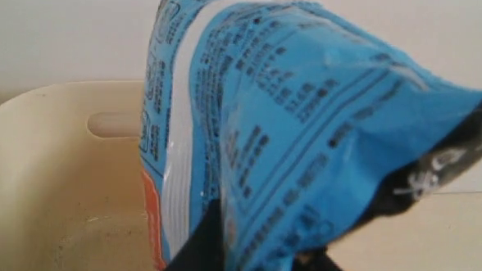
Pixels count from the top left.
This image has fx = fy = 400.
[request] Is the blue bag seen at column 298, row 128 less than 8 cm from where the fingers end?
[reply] Yes
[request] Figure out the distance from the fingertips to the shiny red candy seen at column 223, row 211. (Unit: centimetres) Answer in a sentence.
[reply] I'd need a view that shows the shiny red candy, and this one doesn't.
